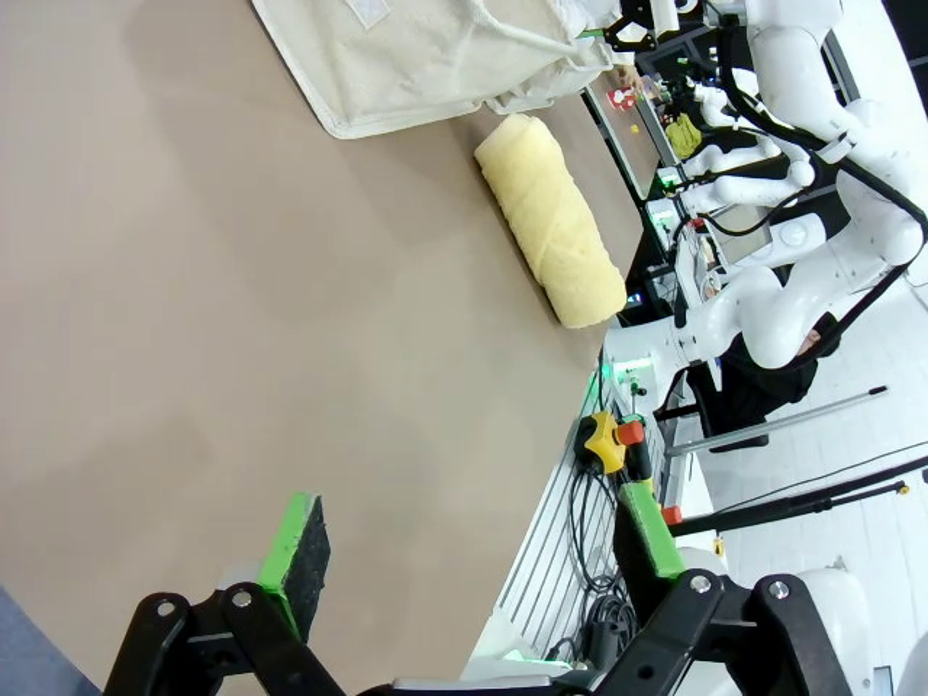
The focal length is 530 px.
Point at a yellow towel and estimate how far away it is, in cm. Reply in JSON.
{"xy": [519, 158], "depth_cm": 47.0}
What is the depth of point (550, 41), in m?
0.37
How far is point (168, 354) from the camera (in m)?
0.21
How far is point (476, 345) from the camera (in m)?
0.41
